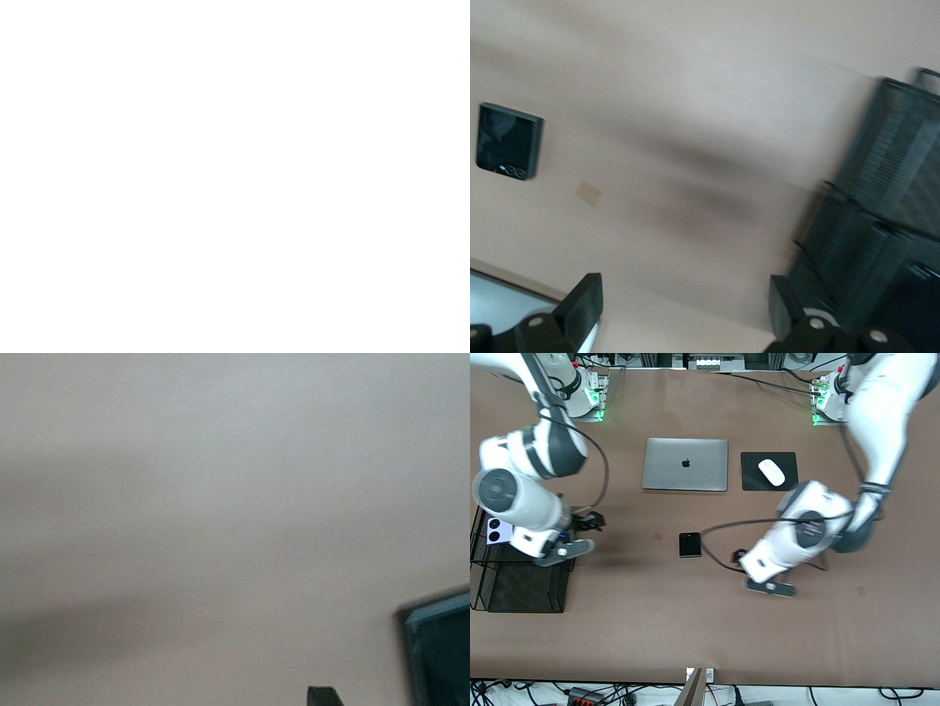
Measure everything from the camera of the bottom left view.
The small squarish black phone at (459, 650) lies roughly 0.26m from the fingertips.
